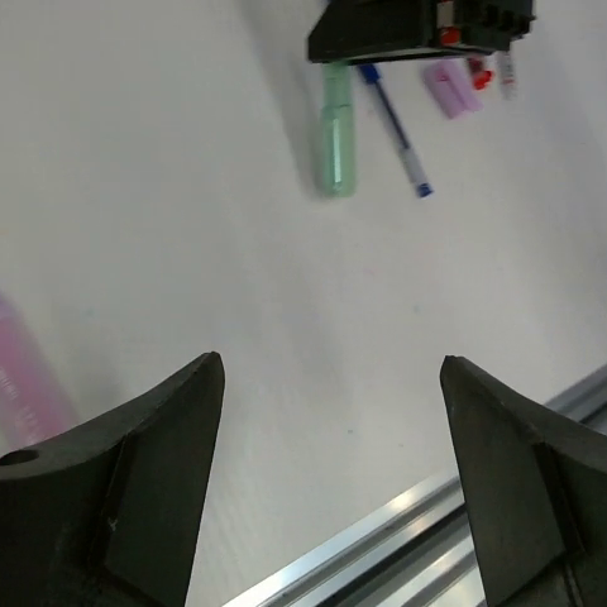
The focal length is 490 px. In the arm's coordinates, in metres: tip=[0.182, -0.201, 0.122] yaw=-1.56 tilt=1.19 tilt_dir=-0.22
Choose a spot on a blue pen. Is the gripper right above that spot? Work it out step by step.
Blue pen: pixel (414, 163)
Spot straight below the gripper: (227, 396)
Gap right in the picture ~ 0.115 m
Gap up in the picture ~ 0.161 m
Picture right, in the arm's axes = (cos(yaw), sin(yaw)) = (cos(-1.56), sin(-1.56)) = (0.011, -1.000)
Picture up, in the arm's axes = (-sin(yaw), cos(yaw)) = (1.000, 0.011)
Move = gap right * picture right + gap up * picture up = 0.115 * (0.011, -1.000) + 0.161 * (1.000, 0.011) = (0.162, -0.113) m
Goal = tip + move = (0.182, -0.201) + (0.162, -0.113) = (0.344, -0.314) m
Length of the move = sqrt(0.162**2 + (-0.113)**2) = 0.198 m
Lined up (within 0.02 m)? 0.198 >= 0.02, so no
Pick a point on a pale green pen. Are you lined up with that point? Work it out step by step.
Pale green pen: pixel (338, 108)
Spot straight below the gripper: (227, 396)
Gap right in the picture ~ 0.043 m
Gap up in the picture ~ 0.163 m
Picture right, in the arm's axes = (cos(yaw), sin(yaw)) = (cos(-1.56), sin(-1.56)) = (0.011, -1.000)
Picture up, in the arm's axes = (-sin(yaw), cos(yaw)) = (1.000, 0.011)
Move = gap right * picture right + gap up * picture up = 0.043 * (0.011, -1.000) + 0.163 * (1.000, 0.011) = (0.163, -0.041) m
Goal = tip + move = (0.182, -0.201) + (0.163, -0.041) = (0.345, -0.242) m
Length of the move = sqrt(0.163**2 + (-0.041)**2) = 0.168 m
Lined up (within 0.02 m)? 0.168 >= 0.02, so no
